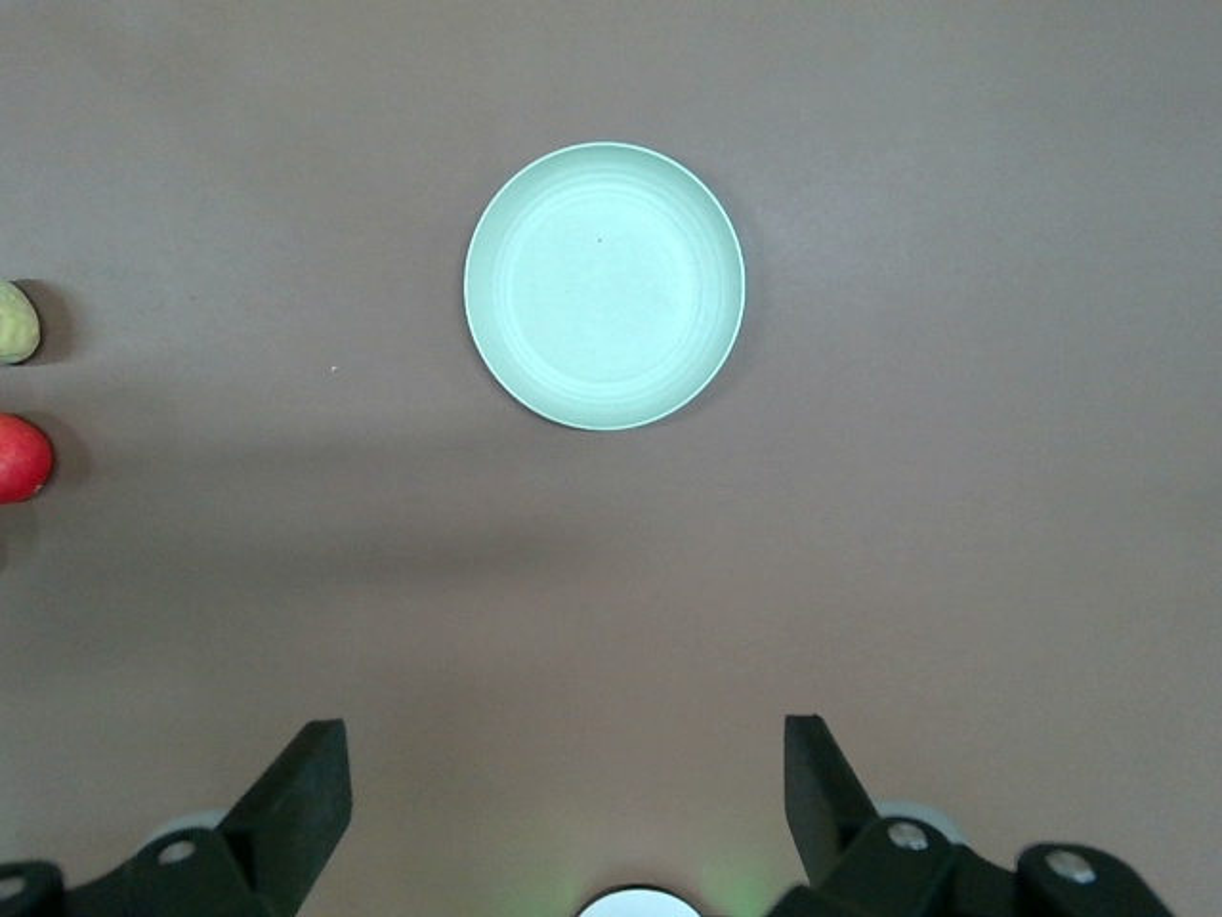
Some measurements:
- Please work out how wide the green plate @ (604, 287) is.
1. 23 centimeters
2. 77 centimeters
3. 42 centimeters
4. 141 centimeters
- 1. 23 centimeters
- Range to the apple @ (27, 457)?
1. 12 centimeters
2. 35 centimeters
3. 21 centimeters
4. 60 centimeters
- 4. 60 centimeters
